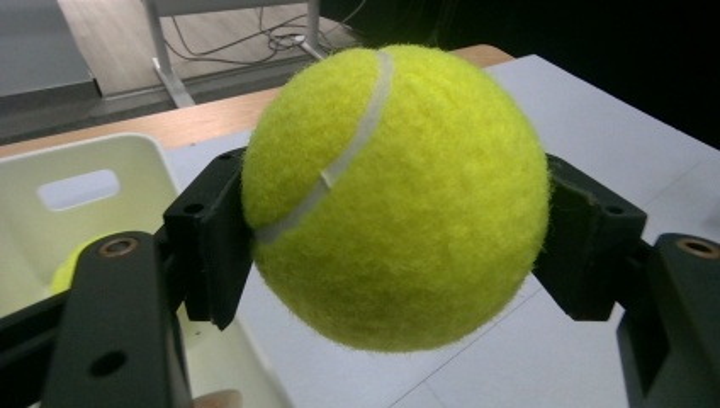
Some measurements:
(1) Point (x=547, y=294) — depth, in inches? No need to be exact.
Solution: The distance between the lens and point (x=547, y=294) is 12in.
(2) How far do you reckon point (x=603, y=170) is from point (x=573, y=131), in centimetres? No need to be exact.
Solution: Between point (x=603, y=170) and point (x=573, y=131), the distance is 8cm.
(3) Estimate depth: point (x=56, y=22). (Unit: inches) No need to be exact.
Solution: The distance from the camera to point (x=56, y=22) is 52in.
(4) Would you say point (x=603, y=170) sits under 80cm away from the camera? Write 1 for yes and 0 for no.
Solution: 1
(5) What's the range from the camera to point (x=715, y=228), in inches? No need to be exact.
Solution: The estimated depth of point (x=715, y=228) from the camera is 15in.
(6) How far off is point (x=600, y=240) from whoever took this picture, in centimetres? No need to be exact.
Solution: Point (x=600, y=240) appears at a camera distance of 8cm.
